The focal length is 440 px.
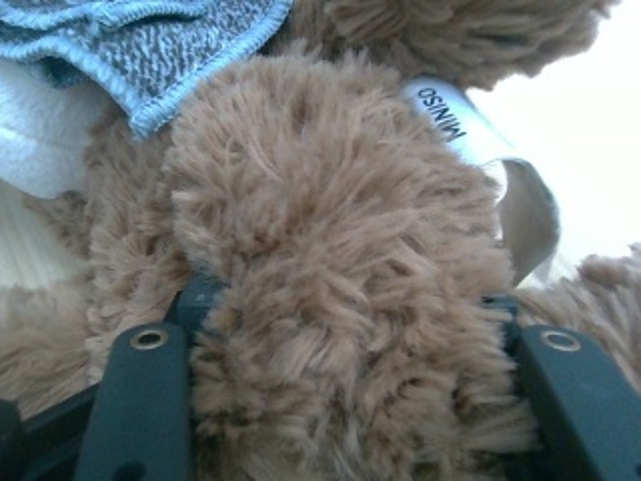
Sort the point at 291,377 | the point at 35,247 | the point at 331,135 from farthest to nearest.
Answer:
the point at 35,247 > the point at 331,135 > the point at 291,377

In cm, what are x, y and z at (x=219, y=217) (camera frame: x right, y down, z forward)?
(-1.9, -0.4, 8.0)

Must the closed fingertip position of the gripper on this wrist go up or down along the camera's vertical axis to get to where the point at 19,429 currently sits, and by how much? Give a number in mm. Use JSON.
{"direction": "down", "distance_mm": 18}

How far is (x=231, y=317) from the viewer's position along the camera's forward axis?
2.85 inches

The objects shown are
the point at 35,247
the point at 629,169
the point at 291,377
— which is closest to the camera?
the point at 291,377

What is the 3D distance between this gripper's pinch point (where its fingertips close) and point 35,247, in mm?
157

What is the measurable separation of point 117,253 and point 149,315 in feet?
0.07

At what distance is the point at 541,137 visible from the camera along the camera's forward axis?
0.877ft

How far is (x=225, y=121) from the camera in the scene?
8.8 cm

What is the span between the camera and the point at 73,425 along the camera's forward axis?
0.204ft

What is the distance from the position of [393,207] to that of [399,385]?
0.104 ft

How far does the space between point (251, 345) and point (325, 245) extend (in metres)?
0.02

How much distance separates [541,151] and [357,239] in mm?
225

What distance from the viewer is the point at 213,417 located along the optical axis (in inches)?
2.64

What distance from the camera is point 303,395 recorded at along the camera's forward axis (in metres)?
0.07

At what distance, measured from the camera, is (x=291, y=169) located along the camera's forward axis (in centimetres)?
8.2

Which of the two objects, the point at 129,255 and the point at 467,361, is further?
the point at 129,255

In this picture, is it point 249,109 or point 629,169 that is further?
point 629,169

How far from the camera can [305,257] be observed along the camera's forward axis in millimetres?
76

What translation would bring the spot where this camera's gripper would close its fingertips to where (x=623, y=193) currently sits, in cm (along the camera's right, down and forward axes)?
(16.2, -3.2, 13.2)

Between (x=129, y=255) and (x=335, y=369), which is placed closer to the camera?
(x=335, y=369)

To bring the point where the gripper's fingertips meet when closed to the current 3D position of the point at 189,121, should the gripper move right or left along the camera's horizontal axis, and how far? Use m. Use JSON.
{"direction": "left", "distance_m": 0.028}

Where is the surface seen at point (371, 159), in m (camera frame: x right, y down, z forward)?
(0.010, -0.016, 0.085)

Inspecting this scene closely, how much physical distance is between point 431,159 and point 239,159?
3.8 cm

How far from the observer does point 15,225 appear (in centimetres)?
20.0

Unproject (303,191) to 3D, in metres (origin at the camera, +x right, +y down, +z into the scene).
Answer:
(-0.003, -0.009, 0.080)

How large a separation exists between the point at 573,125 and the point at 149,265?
276 mm
